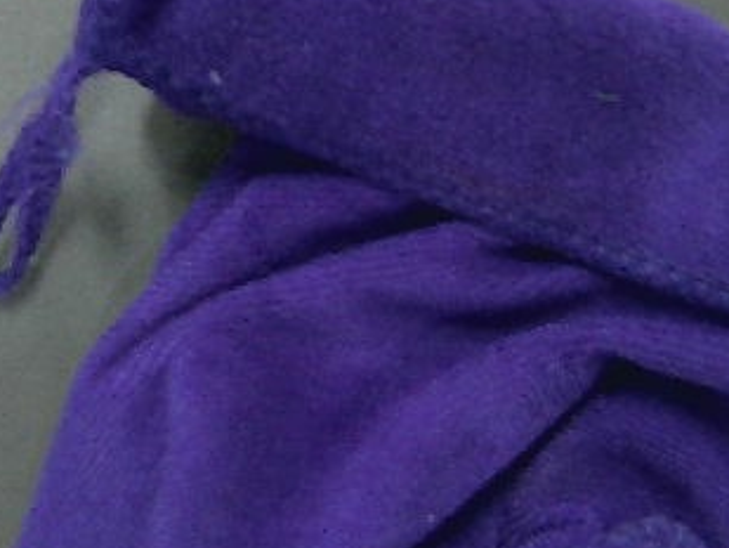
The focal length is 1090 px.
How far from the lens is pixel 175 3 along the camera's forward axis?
0.497 ft

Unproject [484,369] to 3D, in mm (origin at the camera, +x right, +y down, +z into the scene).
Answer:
(18, 14, 162)

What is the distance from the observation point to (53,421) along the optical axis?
177 millimetres

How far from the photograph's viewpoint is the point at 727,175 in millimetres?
161

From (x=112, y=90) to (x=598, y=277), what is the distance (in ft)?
0.268

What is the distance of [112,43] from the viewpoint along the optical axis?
0.502 ft

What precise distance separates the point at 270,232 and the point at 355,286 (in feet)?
0.049

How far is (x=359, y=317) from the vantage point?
0.161 metres

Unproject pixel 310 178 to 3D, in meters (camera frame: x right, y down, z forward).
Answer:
(-0.008, -0.014, 0.161)

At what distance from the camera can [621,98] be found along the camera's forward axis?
0.157 meters

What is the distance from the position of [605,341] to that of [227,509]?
0.060 meters

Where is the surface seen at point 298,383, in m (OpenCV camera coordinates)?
(-0.010, 0.016, 0.159)

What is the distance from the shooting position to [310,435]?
0.159m

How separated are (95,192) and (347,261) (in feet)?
0.146

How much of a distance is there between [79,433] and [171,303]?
0.024 meters

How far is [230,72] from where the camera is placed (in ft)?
0.504

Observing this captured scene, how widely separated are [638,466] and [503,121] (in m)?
0.057

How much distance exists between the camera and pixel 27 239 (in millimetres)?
173
